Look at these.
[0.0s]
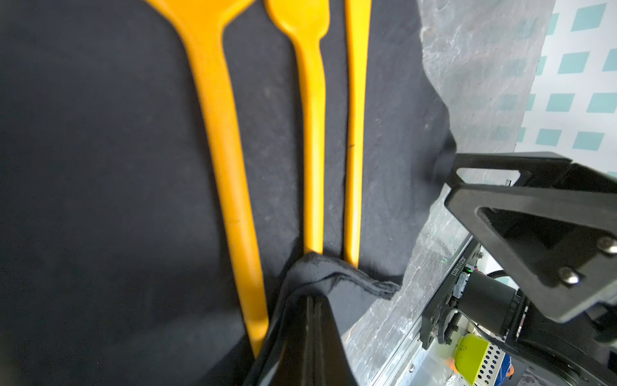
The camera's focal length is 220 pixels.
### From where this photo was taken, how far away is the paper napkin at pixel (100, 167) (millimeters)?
46

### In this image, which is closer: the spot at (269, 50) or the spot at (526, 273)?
spot at (269, 50)

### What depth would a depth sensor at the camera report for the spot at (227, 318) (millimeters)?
75

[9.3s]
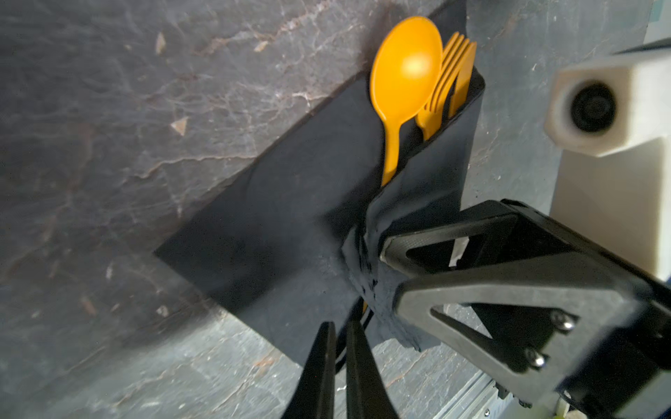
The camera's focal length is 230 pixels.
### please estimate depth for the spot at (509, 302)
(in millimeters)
93

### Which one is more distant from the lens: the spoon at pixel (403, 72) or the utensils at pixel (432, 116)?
utensils

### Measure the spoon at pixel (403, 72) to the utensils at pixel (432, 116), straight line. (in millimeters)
34

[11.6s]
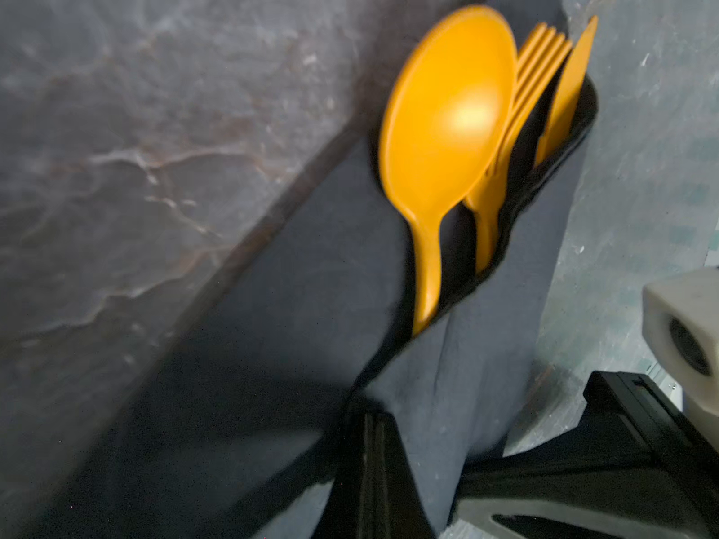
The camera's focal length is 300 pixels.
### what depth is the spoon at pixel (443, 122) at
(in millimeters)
70

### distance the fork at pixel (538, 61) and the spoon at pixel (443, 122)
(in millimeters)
45

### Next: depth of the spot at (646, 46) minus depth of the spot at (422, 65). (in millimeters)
81

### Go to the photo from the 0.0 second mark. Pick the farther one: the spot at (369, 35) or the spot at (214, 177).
spot at (369, 35)

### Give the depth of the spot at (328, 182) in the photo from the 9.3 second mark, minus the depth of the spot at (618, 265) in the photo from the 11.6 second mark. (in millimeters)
-82

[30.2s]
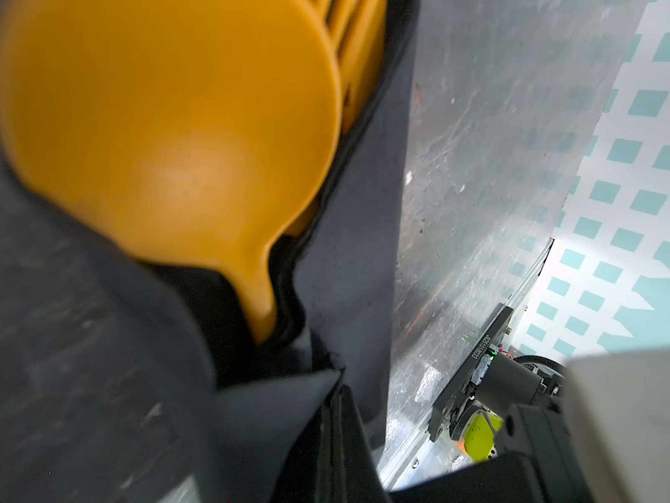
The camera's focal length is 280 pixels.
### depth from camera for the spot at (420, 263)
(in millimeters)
138

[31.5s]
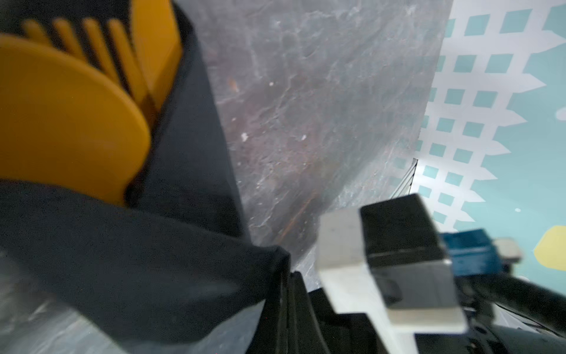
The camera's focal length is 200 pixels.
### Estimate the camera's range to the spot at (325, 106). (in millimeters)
155

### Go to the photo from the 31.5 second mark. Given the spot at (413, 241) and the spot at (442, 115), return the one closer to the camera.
spot at (413, 241)

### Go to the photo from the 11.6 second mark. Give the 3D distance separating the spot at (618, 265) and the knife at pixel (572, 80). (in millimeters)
163

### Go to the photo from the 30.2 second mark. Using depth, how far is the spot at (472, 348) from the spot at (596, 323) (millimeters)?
374

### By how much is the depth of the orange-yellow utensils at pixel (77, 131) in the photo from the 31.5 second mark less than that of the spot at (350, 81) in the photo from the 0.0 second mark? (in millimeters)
25

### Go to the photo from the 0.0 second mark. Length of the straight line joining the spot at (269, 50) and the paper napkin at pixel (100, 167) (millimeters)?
49

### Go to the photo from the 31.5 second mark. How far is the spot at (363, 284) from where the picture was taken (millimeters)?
72

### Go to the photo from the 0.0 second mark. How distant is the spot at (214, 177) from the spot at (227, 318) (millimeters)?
47

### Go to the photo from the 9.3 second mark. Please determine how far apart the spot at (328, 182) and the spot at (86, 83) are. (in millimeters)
90

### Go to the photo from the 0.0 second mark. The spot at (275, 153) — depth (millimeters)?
71

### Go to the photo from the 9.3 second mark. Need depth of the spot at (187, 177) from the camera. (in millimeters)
89

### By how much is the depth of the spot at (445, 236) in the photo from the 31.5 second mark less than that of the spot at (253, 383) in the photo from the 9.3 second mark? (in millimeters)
45

